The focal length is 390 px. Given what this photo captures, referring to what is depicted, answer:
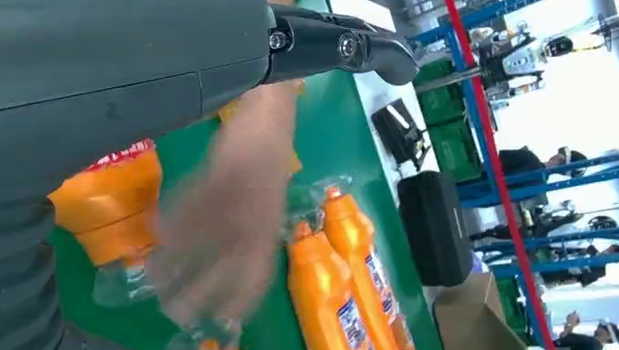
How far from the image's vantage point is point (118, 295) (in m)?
0.295

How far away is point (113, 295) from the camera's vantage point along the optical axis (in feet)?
0.967

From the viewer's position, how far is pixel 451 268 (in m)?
0.825

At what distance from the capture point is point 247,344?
16.25 inches

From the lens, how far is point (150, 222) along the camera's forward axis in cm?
28.5
